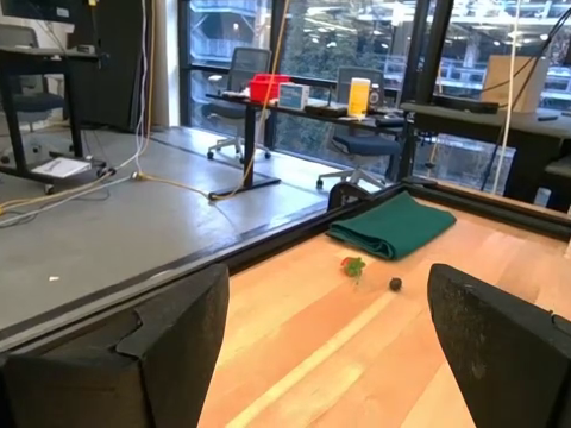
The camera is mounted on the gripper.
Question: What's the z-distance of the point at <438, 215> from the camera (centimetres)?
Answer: 67.4 centimetres

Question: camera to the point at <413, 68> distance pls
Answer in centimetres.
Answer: 316.6 centimetres

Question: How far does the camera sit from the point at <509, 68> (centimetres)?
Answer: 112.4 centimetres

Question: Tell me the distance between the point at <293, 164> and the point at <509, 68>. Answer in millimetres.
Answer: 2887 millimetres

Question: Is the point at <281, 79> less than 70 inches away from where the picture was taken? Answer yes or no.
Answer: no

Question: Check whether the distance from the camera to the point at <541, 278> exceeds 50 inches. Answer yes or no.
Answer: no

